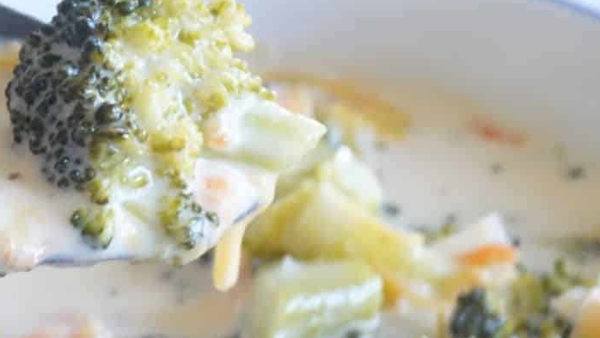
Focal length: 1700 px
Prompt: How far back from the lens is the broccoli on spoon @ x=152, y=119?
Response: 25 centimetres

